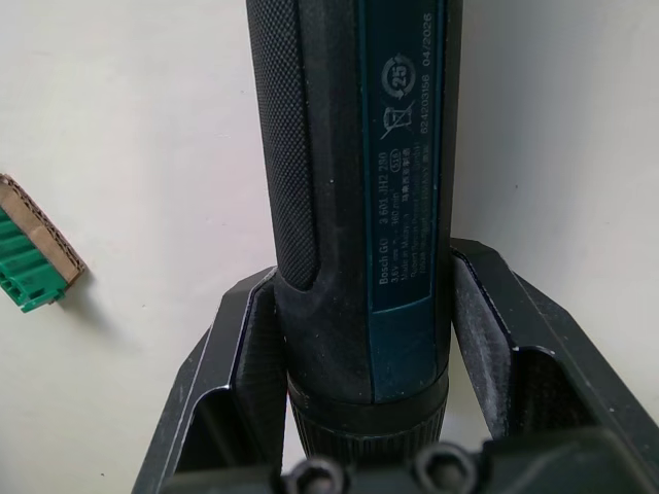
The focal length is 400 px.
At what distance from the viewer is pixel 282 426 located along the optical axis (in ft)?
0.27

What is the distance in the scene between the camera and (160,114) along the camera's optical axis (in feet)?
0.34

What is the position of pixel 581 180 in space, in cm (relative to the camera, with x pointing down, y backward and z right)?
(-1.5, -9.1, 5.8)

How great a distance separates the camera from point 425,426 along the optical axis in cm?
8.5

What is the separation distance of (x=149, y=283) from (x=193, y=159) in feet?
0.14

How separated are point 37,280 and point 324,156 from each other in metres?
0.12

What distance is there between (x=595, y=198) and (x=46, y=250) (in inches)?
6.33

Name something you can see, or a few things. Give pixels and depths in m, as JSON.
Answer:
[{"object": "electric screwdriver", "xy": [350, 195], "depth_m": 0.062}]

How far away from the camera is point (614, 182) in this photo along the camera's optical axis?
3.55 inches

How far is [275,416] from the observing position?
7.7cm

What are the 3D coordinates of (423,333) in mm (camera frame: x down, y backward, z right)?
(17, -75, 18)

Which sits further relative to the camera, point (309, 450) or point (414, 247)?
point (309, 450)

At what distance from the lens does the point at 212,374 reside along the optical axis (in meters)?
0.06

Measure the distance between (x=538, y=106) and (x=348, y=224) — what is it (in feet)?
0.18

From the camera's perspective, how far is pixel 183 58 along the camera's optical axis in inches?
3.77

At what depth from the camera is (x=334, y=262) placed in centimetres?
6.7

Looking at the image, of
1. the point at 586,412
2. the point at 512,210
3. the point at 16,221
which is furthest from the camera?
the point at 16,221
